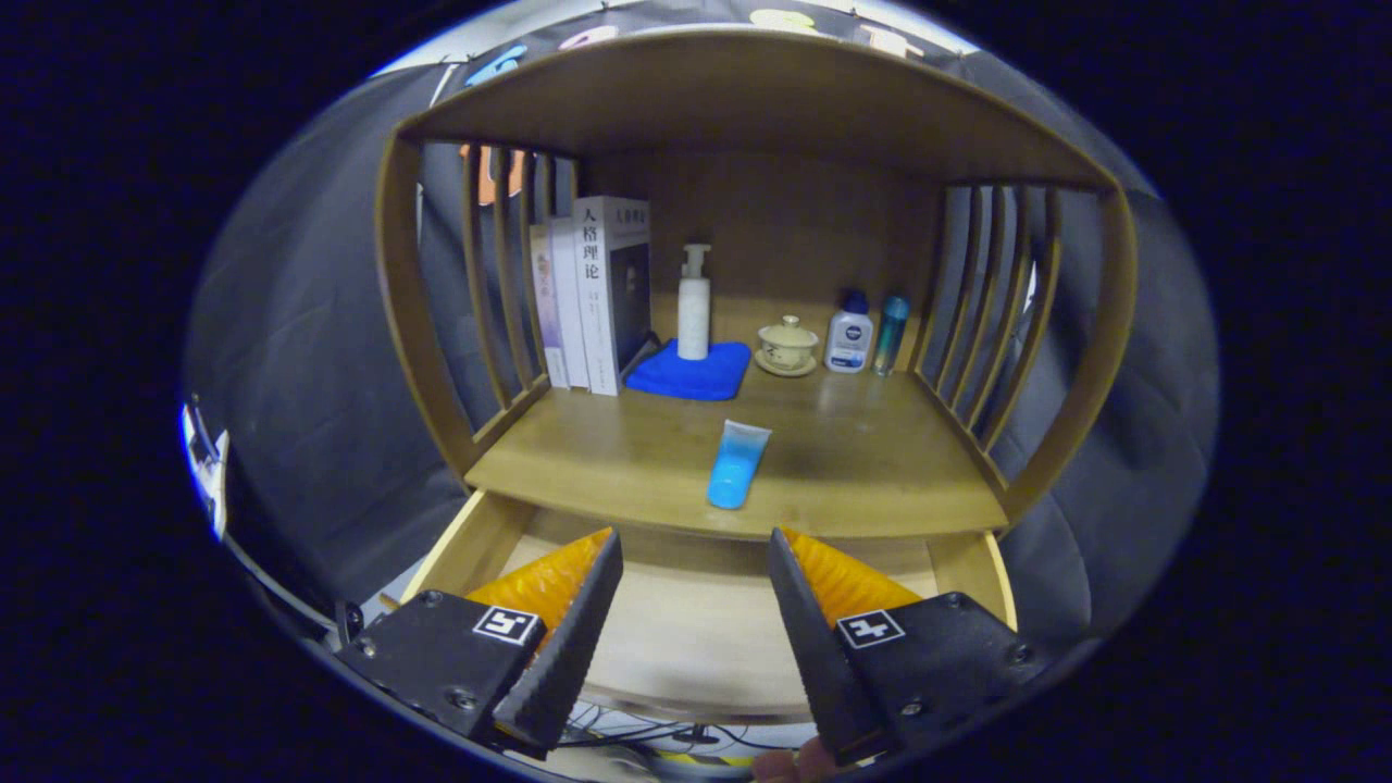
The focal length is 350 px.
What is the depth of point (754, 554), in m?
0.340
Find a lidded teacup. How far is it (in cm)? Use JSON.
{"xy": [787, 346], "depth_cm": 44.0}
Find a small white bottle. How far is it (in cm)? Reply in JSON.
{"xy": [849, 340], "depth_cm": 47.0}
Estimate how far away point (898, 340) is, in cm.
47.4
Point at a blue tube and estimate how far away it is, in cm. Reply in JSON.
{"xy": [737, 463], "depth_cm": 28.0}
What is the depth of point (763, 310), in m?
0.503
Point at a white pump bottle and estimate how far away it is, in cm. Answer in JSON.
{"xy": [694, 305], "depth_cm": 46.6}
